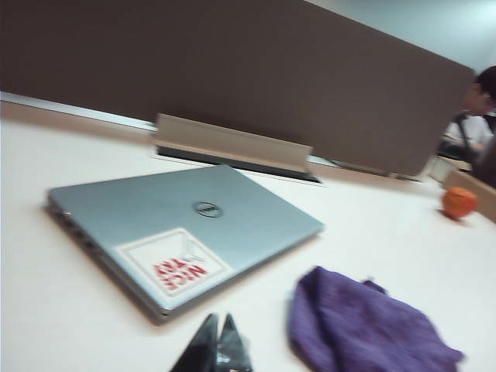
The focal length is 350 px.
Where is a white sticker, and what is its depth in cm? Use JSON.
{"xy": [173, 260], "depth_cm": 36.9}
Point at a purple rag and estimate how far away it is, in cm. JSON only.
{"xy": [346, 327], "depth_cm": 35.1}
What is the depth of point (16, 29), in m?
0.610
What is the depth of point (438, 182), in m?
1.178
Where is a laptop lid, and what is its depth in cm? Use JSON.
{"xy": [181, 232], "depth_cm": 41.8}
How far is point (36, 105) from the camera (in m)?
0.700
